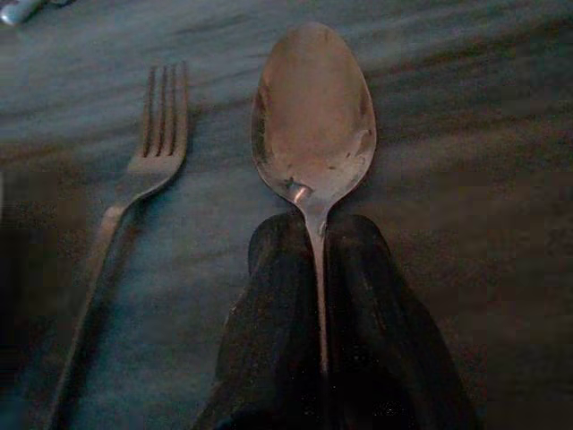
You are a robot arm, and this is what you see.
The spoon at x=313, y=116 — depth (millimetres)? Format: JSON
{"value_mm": 121}
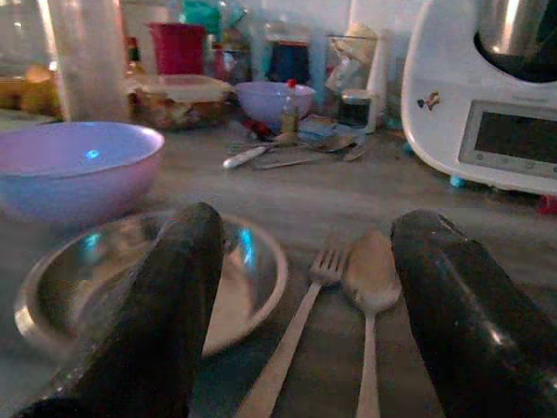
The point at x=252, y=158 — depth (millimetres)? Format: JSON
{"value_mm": 500}
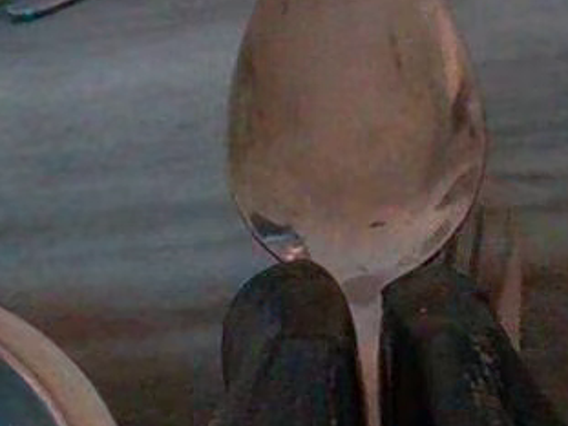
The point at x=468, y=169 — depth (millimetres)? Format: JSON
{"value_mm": 121}
